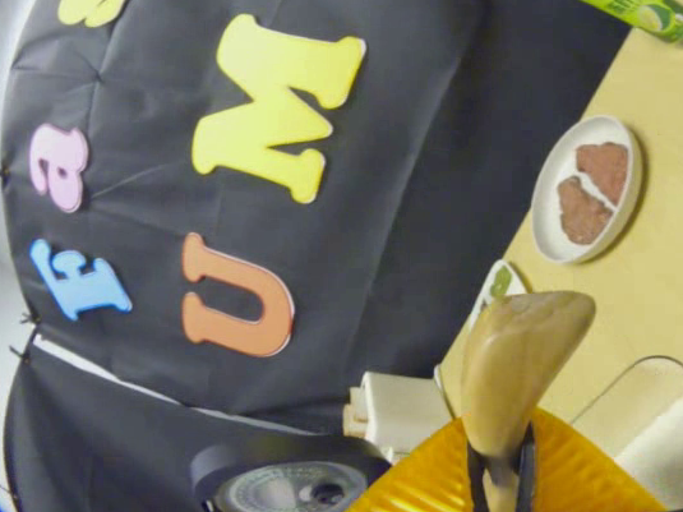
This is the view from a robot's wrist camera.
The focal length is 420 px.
Operator: Depth to pixel [212, 441], please.
A) 42.6 inches
B) 29.2 inches
Robot: A)
Operator: Depth to pixel [351, 450], please.
A) 15.6 inches
B) 8.9 inches
Robot: A)
Operator: Depth to pixel [421, 355], please.
A) 64.3 inches
B) 36.4 inches
C) 113.3 inches
Robot: B)
Operator: Depth to pixel [540, 121], please.
A) 5.7 inches
B) 11.8 inches
C) 24.2 inches
D) 49.7 inches
Robot: C)
Operator: Depth to pixel [415, 207], please.
A) 29.7 inches
B) 54.6 inches
Robot: A)
Operator: Depth to pixel [553, 70], please.
A) 22.1 inches
B) 40.1 inches
C) 12.2 inches
D) 72.8 inches
Robot: A)
